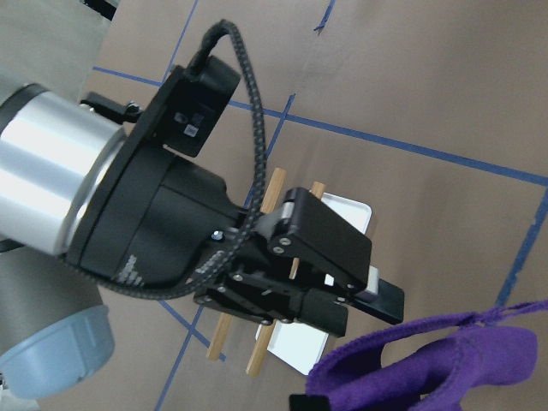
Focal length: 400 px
the surface at column 343, row 175 depth value ... 57.9 cm
less depth (the surface at column 157, row 382 vs the surface at column 187, row 277) ... the surface at column 187, row 277
the surface at column 106, row 180 distance to camera ... 18.6 cm
lens-to-surface at column 128, row 300 distance ... 81.9 cm
viewer distance to the surface at column 276, row 78 ... 71.1 cm
distance from camera to the surface at column 145, row 233 ... 19.2 cm
